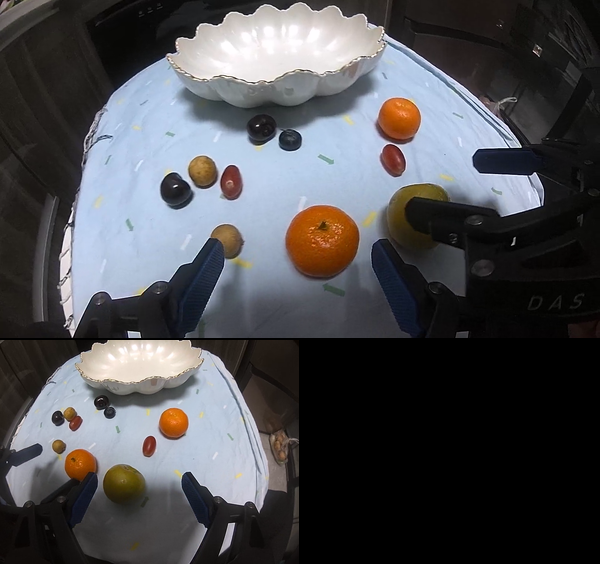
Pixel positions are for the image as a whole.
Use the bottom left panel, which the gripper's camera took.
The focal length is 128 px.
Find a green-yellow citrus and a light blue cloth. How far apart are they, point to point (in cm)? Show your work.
Green-yellow citrus: pixel (124, 483), depth: about 12.1 cm
Light blue cloth: pixel (210, 427), depth: about 19.1 cm
Offset across the image: about 14.8 cm
Depth offset = 19.1 - 12.1 = 7.0 cm
Straight-line distance = sqrt(offset across the image^2 + depth offset^2) = sqrt(14.8^2 + 7.0^2) = 16.4 cm
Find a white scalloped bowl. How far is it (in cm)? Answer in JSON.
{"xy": [139, 361], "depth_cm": 30.2}
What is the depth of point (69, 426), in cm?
20.6
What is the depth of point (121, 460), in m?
0.18
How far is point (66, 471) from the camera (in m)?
0.15
